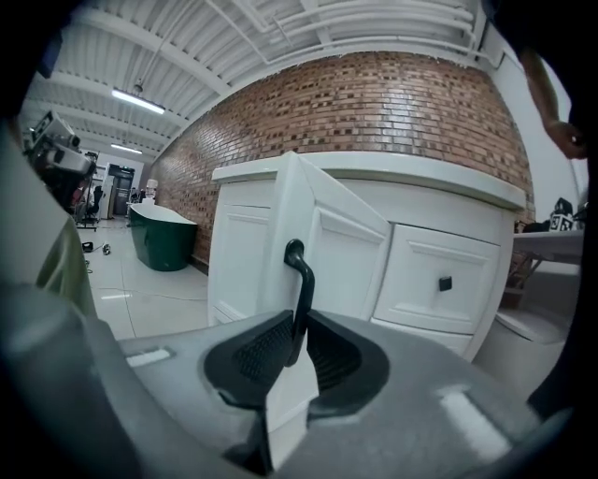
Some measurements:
Q1. From where this photo was taken, how far away is the point at (x=213, y=254)? A rough figure will do. Tell me briefly.
A1. It's 0.55 m away.

Q2. From where this photo was taken, how far away is the point at (x=248, y=126)? A rough figure will do. Tell me briefly.
A2. It's 1.16 m away.

Q3. From where this photo was taken, how far away is the point at (x=382, y=182)? A rough figure will do. Tell me briefly.
A3. It's 0.28 m away.

Q4. From where this photo was taken, how far away is the point at (x=186, y=264)? A rough figure will do. Tell me briefly.
A4. It's 1.35 m away.

Q5. From where this photo was taken, how far away is the point at (x=201, y=145)? A rough figure will do. Tell me briefly.
A5. It's 1.54 m away.

Q6. From where this photo was taken, how far away is the point at (x=205, y=149)? A rough figure will do. Tell me briefly.
A6. It's 1.48 m away.

